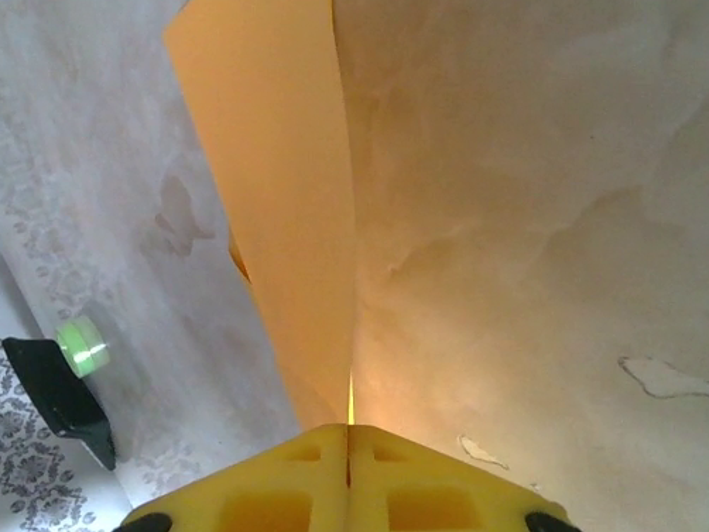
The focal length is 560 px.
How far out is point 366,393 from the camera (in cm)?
15.3

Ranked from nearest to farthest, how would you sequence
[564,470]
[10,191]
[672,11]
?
[672,11] → [564,470] → [10,191]

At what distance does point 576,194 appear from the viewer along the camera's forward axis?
0.083 m

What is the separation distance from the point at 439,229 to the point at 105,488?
716 millimetres

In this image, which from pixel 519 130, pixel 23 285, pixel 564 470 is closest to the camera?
pixel 519 130

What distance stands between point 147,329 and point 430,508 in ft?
0.814

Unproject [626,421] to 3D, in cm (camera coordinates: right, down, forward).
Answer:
(4.6, 2.6, 9.5)

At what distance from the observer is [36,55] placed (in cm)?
24.1

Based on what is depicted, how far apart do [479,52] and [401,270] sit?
50mm

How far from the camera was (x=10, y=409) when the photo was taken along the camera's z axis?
63.5 centimetres

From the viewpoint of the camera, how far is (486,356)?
0.113 m

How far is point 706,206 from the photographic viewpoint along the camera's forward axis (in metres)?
0.071

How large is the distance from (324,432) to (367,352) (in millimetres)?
58

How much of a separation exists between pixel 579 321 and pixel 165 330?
21.8cm

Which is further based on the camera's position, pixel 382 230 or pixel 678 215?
pixel 382 230

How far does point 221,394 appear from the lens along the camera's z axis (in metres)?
0.246

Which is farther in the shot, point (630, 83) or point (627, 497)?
point (627, 497)

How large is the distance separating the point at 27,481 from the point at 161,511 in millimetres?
709

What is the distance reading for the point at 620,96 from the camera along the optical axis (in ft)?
0.239

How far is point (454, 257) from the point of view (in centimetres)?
10.7

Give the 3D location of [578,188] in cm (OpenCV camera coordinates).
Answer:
(3.3, -1.2, 8.3)

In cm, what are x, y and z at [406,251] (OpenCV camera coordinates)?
(1.1, -0.3, 11.7)
